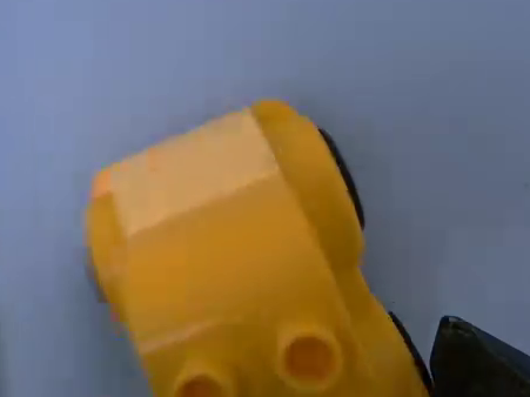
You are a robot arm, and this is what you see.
How far am I from the yellow car at (221, 270), measured at the fingertips?
A) 73mm
B) 34mm
C) 23mm
D) 50mm
C)

